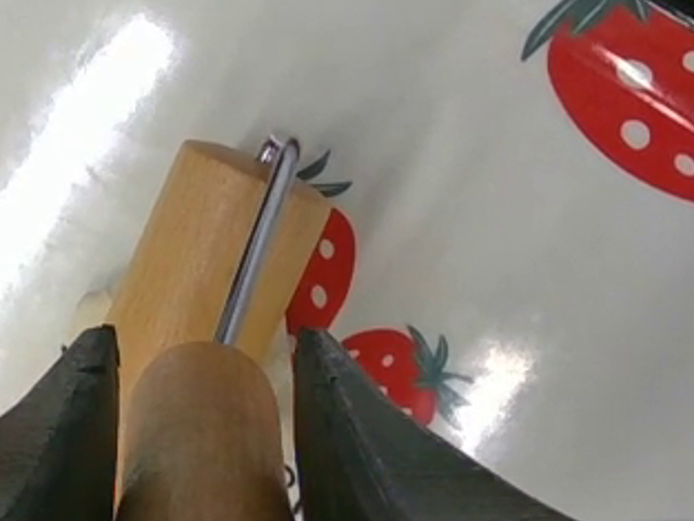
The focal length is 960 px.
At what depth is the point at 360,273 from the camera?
0.264m

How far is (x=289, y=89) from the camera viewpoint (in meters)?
0.259

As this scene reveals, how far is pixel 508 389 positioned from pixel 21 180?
14.7 cm

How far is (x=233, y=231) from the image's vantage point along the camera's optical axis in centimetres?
22.1

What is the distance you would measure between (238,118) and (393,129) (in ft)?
0.138

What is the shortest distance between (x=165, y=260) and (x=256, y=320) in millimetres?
26

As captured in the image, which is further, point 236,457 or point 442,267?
point 442,267

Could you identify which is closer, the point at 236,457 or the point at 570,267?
the point at 236,457

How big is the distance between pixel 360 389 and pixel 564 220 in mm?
156

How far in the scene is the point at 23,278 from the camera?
265mm

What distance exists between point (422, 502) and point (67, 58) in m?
0.210

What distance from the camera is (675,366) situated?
26.4 centimetres

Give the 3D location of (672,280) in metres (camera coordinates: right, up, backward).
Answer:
(0.084, -0.005, -0.262)

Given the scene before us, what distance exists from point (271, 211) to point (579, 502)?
11.9 centimetres

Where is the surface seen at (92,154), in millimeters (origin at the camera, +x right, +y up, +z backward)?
(-72, 30, -262)

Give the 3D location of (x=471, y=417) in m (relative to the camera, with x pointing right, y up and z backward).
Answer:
(0.032, -0.042, -0.267)

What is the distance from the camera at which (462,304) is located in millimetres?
264

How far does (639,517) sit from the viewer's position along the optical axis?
0.268 metres

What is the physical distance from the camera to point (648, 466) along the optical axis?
267 mm

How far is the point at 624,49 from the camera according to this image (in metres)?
0.254
